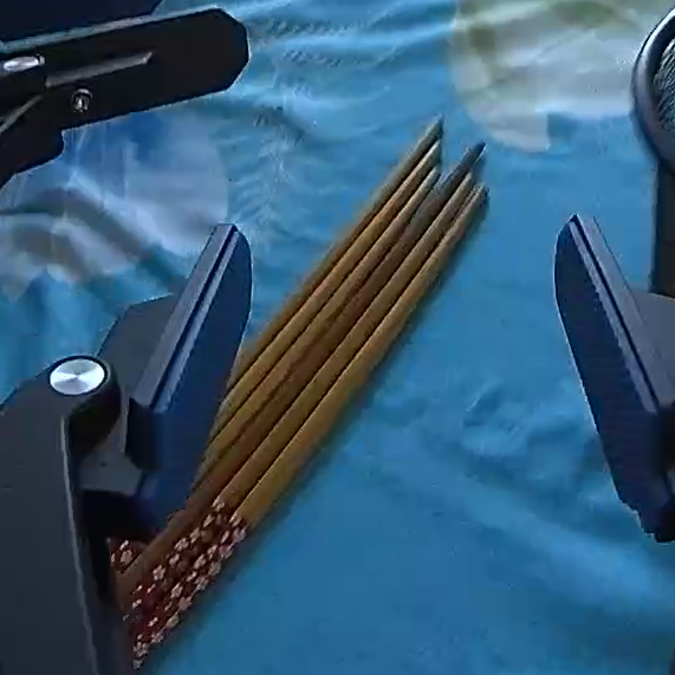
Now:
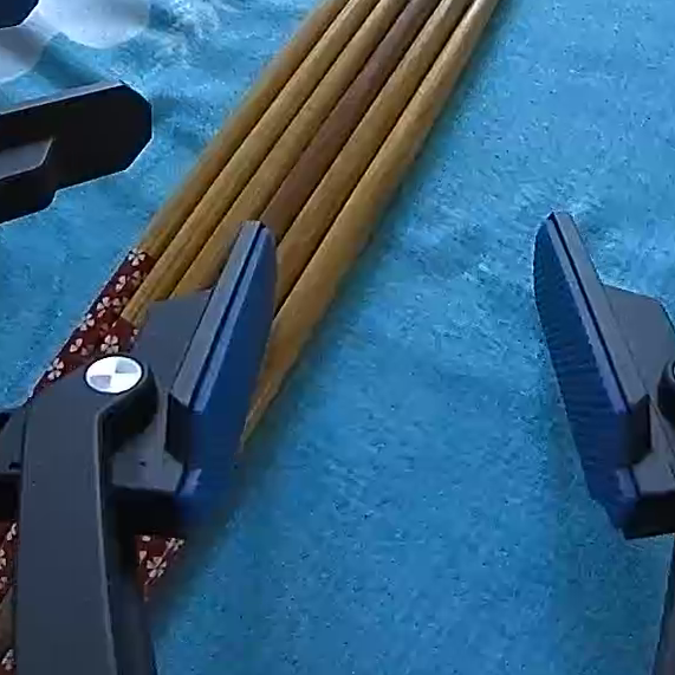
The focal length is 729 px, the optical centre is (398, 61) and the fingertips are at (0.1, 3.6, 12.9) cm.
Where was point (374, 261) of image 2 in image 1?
[352, 416]
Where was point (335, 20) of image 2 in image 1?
[348, 249]
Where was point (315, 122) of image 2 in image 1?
[326, 322]
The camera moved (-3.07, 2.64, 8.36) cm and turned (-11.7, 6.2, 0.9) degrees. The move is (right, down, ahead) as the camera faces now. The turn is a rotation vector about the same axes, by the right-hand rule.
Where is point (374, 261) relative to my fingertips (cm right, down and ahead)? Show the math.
Same point in image 1: (352, 416)
Lens distortion: large, but it mostly cancels out here
Without the rotation = (352, 416) rotated by (11.7, -6.2, -0.9) degrees = (282, 250)
Parallax in x = 282 - 374 = -92 px
Pixels from centre = 282 - 398 = -116 px
Depth = (focal length × move right - pixels from centre × move ahead) / parallax = (729 × (-3.07) - (-116) × 8.36) / (-92) = (-2238.03 - (-969.76)) / (-92) = -1268.27 / (-92) = 13.8 cm
Right of the camera = (x - centre x) × depth / focal length = (374 - 398) × 13.8 / 729 = -0.5 cm
Down from the camera = (y - centre y) × depth / focal length = (261 - 61) × 13.8 / 729 = 3.8 cm
Offset = (right, down, depth) - fingertips = (-0.5, 3.8, 13.8) - (0.1, 3.6, 12.9) = (-0.6, 0.2, 0.9) cm
Between the fingers? maybe
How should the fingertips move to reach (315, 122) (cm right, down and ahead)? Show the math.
Same point in image 1: (326, 322)
Lens distortion: small
Without the rotation = (326, 322) rotated by (11.7, -6.2, -0.9) degrees = (253, 168)
Parallax in x = 253 - 315 = -62 px
Pixels from centre = 253 - 398 = -145 px
Depth = (focal length × move right - pixels from centre × move ahead) / parallax = (729 × (-3.07) - (-145) × 8.36) / (-62) = (-2238.03 - (-1212.2)) / (-62) = -1025.83 / (-62) = 16.5 cm
Right of the camera = (x - centre x) × depth / focal length = (315 - 398) × 16.5 / 729 = -1.9 cm
Down from the camera = (y - centre y) × depth / focal length = (122 - 61) × 16.5 / 729 = 1.4 cm
Offset = (right, down, depth) - fingertips = (-1.9, 1.4, 16.5) - (0.1, 3.6, 12.9) = (-2.0, -2.2, 3.6) cm
Between the fingers? no
